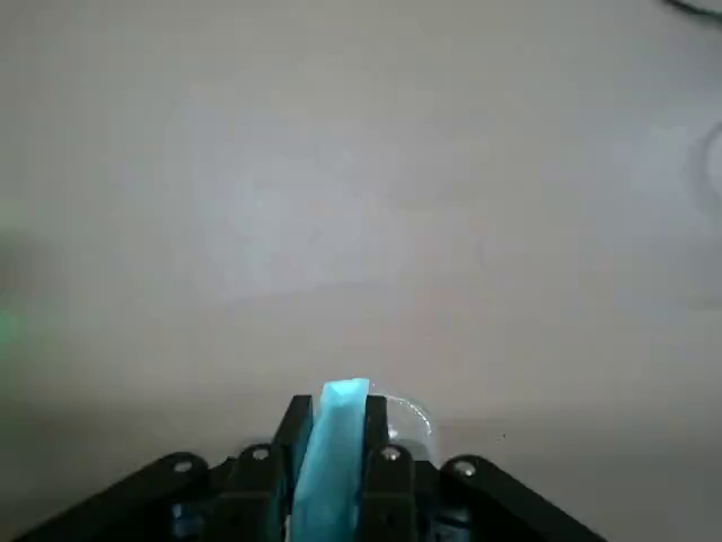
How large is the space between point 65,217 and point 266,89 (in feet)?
0.974

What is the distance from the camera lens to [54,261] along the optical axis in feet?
1.770

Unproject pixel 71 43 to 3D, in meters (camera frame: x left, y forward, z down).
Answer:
(0.370, 0.552, -0.297)

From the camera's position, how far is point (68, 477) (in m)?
0.521

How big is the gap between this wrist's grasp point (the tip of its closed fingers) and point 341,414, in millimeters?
12

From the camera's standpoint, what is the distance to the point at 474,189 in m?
0.470

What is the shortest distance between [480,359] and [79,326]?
0.475 meters

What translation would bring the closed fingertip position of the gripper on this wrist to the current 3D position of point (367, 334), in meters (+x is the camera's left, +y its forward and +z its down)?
(-0.013, 0.323, 0.012)

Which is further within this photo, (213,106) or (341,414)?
(213,106)

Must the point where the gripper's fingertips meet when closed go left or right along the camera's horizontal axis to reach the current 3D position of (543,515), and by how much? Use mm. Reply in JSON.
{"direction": "right", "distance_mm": 44}

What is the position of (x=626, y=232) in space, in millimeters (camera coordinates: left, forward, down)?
(-270, 445, -46)

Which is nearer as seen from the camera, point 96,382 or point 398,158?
point 398,158

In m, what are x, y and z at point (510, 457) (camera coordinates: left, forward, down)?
(-0.153, 0.451, 0.187)

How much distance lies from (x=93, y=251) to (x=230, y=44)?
301mm

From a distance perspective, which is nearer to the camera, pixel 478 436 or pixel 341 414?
pixel 341 414

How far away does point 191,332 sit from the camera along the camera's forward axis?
0.509m

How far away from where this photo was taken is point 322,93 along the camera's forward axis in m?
0.500

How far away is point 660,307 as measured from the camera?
43.7 centimetres

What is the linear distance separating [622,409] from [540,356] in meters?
0.094

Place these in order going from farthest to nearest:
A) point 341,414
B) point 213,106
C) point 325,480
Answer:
1. point 213,106
2. point 341,414
3. point 325,480

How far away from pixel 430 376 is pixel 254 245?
0.804 feet

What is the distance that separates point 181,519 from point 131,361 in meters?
0.483

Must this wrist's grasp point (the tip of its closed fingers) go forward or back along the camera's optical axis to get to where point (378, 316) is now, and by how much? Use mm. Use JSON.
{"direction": "forward", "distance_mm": 322}

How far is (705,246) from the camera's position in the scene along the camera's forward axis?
0.434 metres

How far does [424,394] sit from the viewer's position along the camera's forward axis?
0.467m

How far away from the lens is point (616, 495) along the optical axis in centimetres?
43.4

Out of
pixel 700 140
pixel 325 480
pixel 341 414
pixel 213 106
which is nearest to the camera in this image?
pixel 325 480
